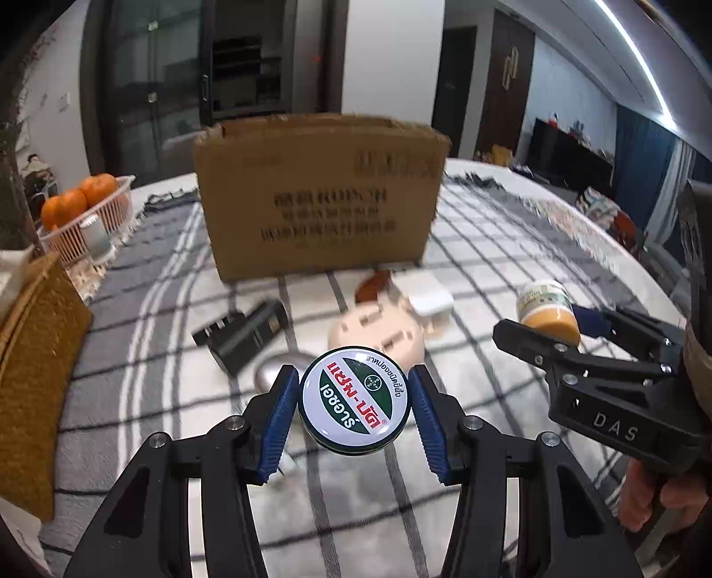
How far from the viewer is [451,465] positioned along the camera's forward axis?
6.2cm

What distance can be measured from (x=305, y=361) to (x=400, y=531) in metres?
0.130

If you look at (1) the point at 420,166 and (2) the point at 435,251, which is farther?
(2) the point at 435,251

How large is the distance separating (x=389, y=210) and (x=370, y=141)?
0.243ft

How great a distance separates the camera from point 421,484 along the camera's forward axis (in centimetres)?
14.4

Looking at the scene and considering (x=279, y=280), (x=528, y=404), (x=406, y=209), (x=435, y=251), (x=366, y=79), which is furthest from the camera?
(x=366, y=79)

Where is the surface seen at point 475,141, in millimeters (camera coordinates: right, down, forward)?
(1326, -1736, 2365)

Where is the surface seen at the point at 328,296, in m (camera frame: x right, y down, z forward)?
(-0.024, -0.006, 0.267)

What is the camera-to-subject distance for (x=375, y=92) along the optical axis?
48.23 inches

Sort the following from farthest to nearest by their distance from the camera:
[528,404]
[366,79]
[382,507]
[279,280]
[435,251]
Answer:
[366,79] → [435,251] → [279,280] → [528,404] → [382,507]

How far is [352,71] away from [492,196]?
120.4 centimetres

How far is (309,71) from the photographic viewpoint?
1.201 meters

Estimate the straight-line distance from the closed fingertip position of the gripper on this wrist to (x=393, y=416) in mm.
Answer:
34

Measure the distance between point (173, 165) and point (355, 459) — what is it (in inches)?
31.96

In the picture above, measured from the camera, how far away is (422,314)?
22.7 centimetres

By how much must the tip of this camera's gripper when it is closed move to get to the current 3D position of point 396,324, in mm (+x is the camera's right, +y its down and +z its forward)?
(32, -19, 67)

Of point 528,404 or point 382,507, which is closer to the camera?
point 382,507

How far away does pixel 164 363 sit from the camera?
0.192 meters

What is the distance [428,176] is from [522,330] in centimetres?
17.5

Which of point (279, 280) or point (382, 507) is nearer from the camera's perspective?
point (382, 507)

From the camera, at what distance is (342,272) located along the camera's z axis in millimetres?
295

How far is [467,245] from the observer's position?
361mm

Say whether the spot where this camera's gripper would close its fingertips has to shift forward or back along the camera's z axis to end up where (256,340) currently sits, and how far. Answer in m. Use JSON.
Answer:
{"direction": "forward", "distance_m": 0.073}

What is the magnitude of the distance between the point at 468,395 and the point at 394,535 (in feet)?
0.396

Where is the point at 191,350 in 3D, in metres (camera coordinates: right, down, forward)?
(-0.140, 0.042, 0.206)

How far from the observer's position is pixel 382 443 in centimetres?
9.7

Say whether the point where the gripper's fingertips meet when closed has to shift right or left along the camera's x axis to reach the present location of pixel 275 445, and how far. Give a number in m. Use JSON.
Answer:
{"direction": "left", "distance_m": 0.025}
